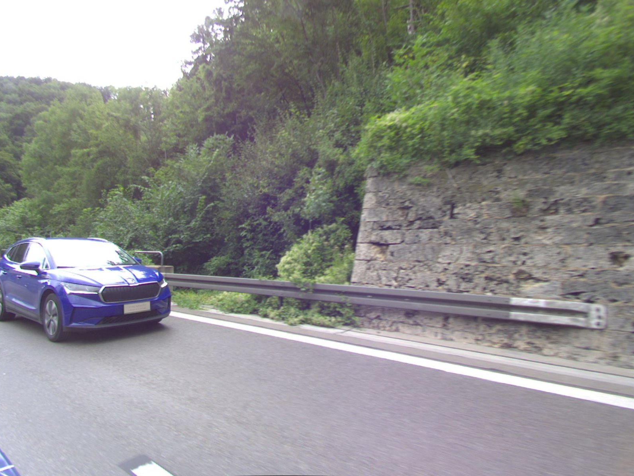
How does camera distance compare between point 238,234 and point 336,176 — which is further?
point 238,234

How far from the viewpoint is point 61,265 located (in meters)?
7.45

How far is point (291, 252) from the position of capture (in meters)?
10.5

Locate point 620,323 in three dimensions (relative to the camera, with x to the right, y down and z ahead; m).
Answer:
(3.60, 0.99, 5.00)

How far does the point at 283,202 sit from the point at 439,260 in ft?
21.8

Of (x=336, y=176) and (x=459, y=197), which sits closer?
(x=459, y=197)

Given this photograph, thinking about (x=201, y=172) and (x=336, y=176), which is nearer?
(x=336, y=176)

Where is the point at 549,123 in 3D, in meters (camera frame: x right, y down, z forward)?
(3.46, -1.66, 6.22)

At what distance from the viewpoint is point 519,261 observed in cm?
592

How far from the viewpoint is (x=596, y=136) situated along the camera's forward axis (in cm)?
603

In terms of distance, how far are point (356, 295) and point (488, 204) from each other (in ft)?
8.39

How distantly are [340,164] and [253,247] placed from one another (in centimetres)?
467

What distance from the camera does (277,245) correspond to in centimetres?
1304

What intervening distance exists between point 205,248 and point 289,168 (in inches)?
184

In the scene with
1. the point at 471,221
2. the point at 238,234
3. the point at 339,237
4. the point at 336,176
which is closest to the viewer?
the point at 471,221

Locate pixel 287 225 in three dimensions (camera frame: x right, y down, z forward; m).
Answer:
(-0.87, -0.35, 11.52)

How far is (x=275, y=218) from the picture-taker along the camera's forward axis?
1331cm

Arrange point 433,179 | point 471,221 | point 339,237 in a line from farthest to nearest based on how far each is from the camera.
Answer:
point 339,237
point 433,179
point 471,221

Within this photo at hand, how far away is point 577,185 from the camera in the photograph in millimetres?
5867

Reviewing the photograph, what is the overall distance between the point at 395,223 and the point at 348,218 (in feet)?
11.2

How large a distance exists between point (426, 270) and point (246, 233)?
842 cm

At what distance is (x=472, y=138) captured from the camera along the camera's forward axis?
22.8ft

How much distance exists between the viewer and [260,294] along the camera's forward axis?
8078 mm
